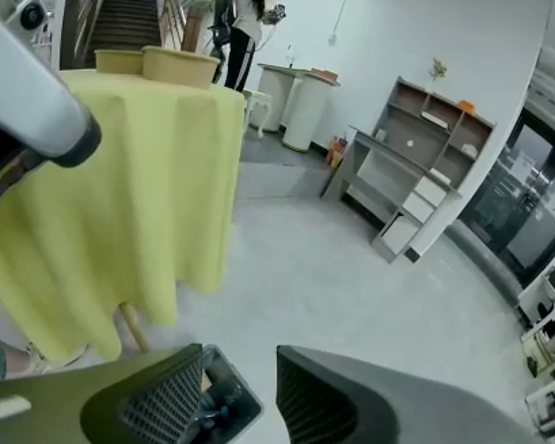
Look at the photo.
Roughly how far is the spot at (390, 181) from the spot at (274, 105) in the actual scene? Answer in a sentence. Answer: The Euclidean distance from the spot at (390, 181) to the spot at (274, 105) measures 150.2 centimeters.
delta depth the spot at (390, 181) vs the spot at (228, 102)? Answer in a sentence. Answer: In this image, the spot at (390, 181) is behind the spot at (228, 102) by roughly 149.9 centimeters.
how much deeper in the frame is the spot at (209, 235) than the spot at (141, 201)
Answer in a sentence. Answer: In this image, the spot at (209, 235) is behind the spot at (141, 201) by roughly 15.4 centimeters.
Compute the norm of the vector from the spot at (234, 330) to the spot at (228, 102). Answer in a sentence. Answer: The spot at (234, 330) and the spot at (228, 102) sit about 71.4 centimeters from each other.
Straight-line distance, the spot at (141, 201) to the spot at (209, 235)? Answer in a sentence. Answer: The spot at (141, 201) and the spot at (209, 235) are 16.3 centimeters apart.
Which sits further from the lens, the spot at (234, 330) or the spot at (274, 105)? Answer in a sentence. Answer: Given the spot at (274, 105) and the spot at (234, 330), the farther one from the lens is the spot at (274, 105).
